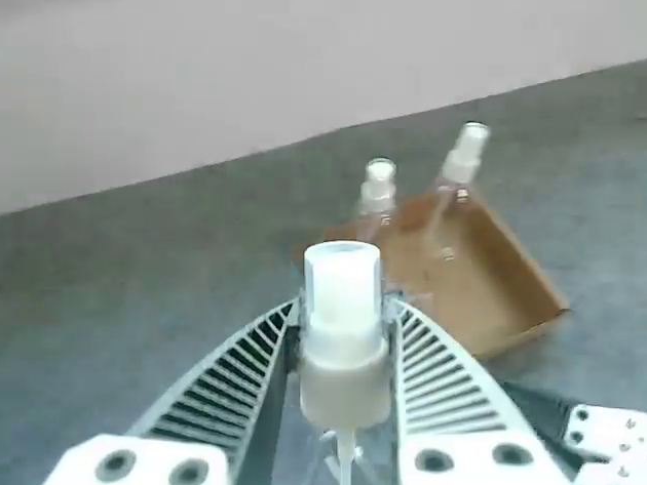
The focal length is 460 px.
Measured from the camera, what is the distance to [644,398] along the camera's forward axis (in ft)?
1.172

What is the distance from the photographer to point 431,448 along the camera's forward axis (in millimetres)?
76

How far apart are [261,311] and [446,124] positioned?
315mm

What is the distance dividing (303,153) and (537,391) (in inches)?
15.26

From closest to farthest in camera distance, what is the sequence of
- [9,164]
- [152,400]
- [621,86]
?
[152,400], [9,164], [621,86]

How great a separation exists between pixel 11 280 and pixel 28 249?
0.127 ft

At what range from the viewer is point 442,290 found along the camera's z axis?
16.78 inches

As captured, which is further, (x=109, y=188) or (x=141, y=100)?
(x=109, y=188)

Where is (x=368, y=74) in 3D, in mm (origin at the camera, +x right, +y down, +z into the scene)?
(48, -182, 502)

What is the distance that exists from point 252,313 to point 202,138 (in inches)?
8.20

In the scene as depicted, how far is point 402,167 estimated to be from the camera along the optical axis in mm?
521

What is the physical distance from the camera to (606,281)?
0.418 metres

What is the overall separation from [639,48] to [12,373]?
0.768 metres

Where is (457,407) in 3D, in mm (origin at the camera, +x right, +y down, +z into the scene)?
(25, 31, 88)

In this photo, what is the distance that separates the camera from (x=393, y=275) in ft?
1.444

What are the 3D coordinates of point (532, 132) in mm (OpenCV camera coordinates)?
(240, -126, 534)

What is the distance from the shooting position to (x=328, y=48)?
18.44 inches

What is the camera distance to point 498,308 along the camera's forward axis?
0.411 meters

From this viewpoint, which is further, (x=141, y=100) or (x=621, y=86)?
(x=621, y=86)

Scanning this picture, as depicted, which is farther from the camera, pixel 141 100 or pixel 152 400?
pixel 141 100

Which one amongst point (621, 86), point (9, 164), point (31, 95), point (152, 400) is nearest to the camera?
point (152, 400)

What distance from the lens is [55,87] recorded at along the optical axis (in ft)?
1.421

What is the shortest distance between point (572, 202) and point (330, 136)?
0.273 metres
